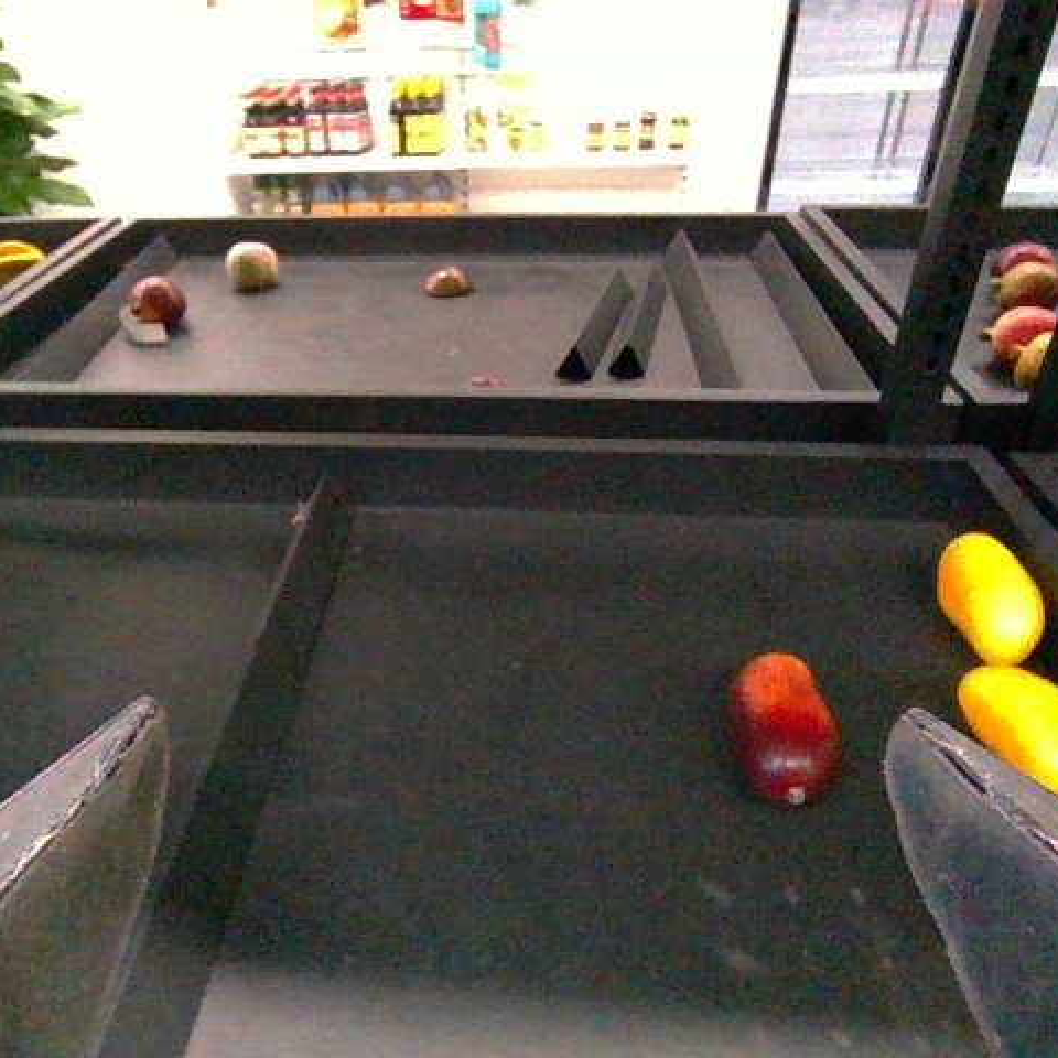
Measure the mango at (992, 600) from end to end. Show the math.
Physical size ≈ 10.6 cm
Edges: (948, 547), (1032, 649)
Size in the image = √((1032 - 948)² + (649 - 547)²) = 132 px
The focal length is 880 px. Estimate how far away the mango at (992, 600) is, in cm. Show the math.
Depth = focal length · physical size / size in the image = 880 · 10.6 / 132 = 70.7 cm
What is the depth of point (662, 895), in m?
0.530
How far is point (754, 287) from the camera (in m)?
1.385
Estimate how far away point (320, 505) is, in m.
0.814
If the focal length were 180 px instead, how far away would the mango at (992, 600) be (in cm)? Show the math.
Depth = focal length · physical size / size in the image = 180 · 10.6 / 132 = 14.5 cm
